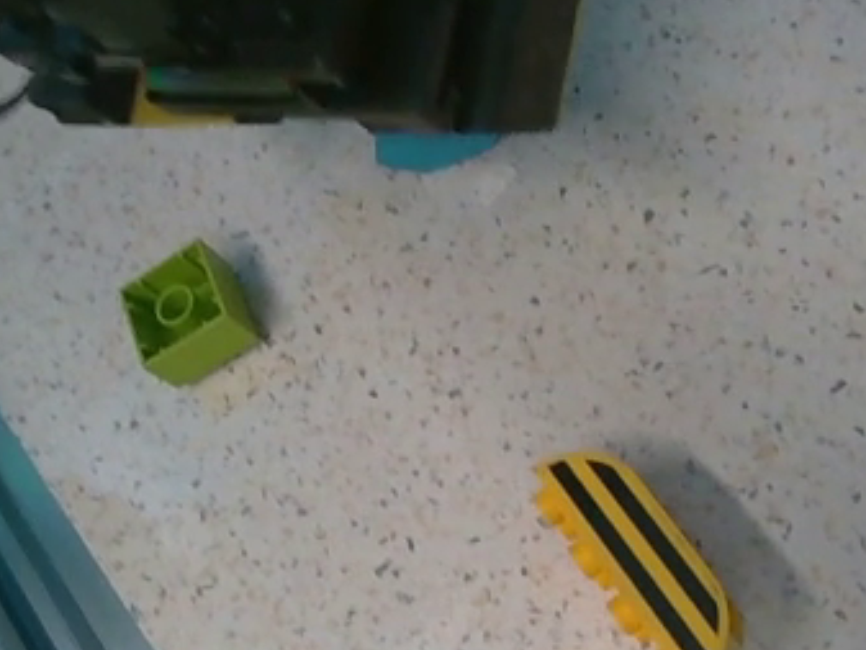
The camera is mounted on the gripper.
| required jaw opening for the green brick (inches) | 1.4 |
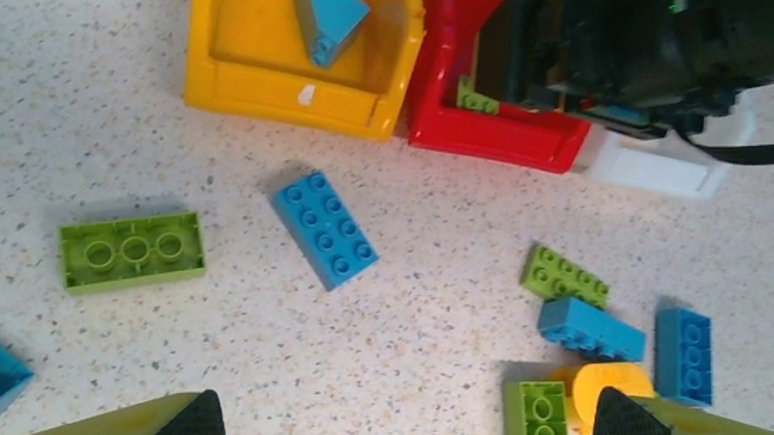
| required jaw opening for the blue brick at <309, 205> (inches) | 1.3 |
